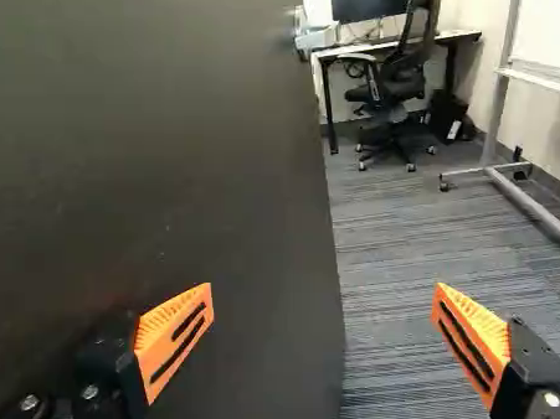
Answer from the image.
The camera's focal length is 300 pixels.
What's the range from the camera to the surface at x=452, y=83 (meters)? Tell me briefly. Somewhere near 2.66 m.
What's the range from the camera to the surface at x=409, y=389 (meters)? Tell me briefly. Somewhere near 0.90 m.
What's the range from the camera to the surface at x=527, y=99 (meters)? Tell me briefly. Somewhere near 1.70 m.
